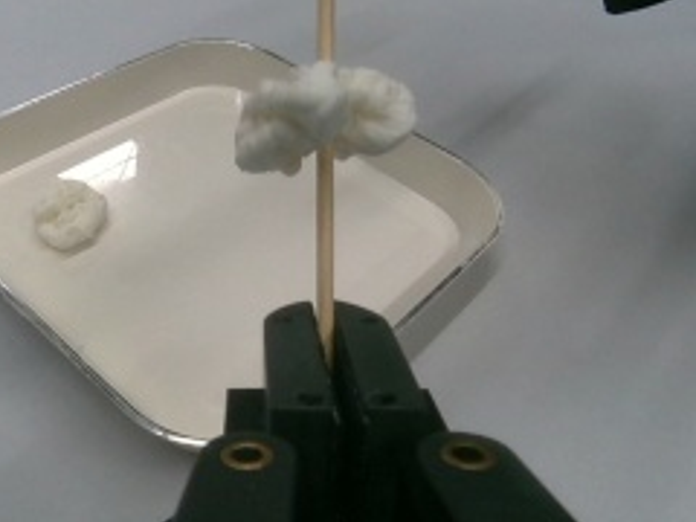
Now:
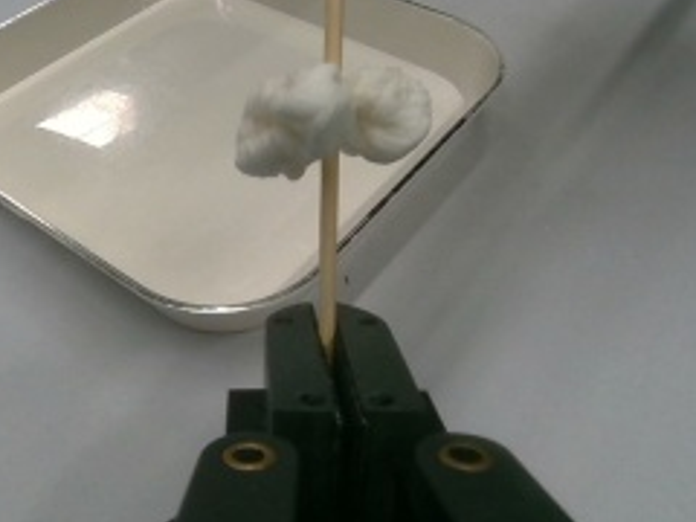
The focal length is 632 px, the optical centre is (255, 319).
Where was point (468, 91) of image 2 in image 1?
[468, 230]
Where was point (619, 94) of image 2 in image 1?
[606, 247]
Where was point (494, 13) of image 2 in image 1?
[497, 146]
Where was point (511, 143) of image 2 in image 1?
[501, 285]
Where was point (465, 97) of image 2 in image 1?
[462, 233]
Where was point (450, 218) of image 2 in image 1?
[436, 358]
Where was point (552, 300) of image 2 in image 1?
[525, 457]
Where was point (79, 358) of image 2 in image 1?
[59, 465]
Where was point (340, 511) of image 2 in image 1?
on the gripper
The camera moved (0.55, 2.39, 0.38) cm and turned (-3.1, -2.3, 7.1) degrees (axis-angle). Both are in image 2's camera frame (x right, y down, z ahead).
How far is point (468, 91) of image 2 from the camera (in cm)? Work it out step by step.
In image 1: (468, 230)
Lens distortion: small
Without the rotation = (468, 230) rotated by (3.1, 2.3, -7.1) degrees = (484, 165)
Disparity in y = 165 − 91 = 74 px
Pixels from centre = 165 − 319 = -154 px
Depth = (focal length × move down − pixels from centre × move ahead) / disparity = (632 × 2.39 − (-154) × 0.38) / 74 = (1510.48 − (-58.52)) / 74 = 1569 / 74 = 21.2 cm
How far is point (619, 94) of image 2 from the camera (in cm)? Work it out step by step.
In image 1: (606, 247)
Lens distortion: small
Without the rotation = (606, 247) rotated by (3.1, 2.3, -7.1) degrees = (629, 164)
Disparity in y = 164 − 94 = 70 px
Pixels from centre = 164 − 319 = -155 px
Depth = (focal length × move down − pixels from centre × move ahead) / disparity = (632 × 2.39 − (-155) × 0.38) / 70 = (1510.48 − (-58.9)) / 70 = 1569.38 / 70 = 22.4 cm
